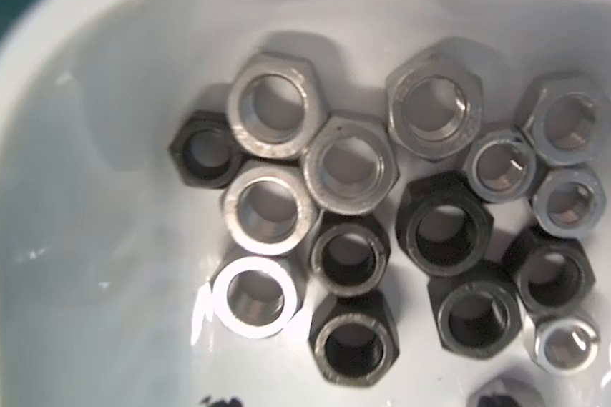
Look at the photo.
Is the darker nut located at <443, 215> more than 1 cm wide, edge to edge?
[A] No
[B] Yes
B
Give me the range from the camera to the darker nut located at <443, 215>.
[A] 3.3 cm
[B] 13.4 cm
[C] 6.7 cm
B
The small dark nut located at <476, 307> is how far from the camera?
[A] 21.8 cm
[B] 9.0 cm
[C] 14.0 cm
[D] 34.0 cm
C
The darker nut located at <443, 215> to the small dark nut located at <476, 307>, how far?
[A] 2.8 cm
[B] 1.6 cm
A
